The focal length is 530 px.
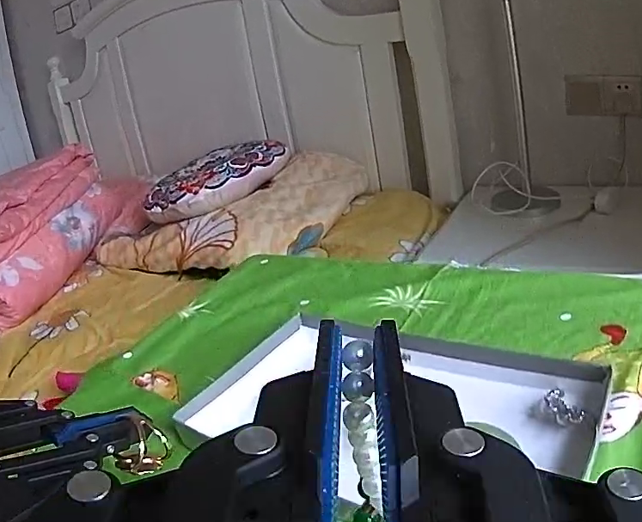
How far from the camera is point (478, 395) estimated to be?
39.3 centimetres

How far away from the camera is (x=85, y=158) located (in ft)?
4.439

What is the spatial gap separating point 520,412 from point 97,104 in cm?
181.8

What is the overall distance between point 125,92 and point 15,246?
783 mm

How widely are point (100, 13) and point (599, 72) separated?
1519mm

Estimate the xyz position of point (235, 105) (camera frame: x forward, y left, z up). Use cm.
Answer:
(142.6, 24.2, 43.1)

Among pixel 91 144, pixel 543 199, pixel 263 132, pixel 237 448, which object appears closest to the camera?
pixel 237 448

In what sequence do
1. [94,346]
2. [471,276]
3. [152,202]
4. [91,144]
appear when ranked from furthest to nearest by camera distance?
[91,144], [152,202], [94,346], [471,276]

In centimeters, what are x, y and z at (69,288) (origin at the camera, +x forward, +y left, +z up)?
(120.6, 62.1, -7.9)

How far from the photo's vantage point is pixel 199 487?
7.1 cm

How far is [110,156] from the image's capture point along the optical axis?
183.5cm

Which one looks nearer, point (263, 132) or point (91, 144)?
point (263, 132)

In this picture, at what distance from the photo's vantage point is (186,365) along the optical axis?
1.684 feet

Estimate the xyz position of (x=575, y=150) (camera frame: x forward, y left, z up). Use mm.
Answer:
(1051, -558, 236)

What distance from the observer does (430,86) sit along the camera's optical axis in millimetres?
1116

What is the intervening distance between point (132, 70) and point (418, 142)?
99.0 cm

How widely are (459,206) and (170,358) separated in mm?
774

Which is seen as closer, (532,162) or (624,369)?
(624,369)

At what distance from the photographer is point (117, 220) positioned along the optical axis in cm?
138.4

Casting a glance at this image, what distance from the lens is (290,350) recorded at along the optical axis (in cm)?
49.4

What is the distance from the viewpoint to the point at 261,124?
1.410 metres

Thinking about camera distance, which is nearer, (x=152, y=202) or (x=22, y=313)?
(x=22, y=313)
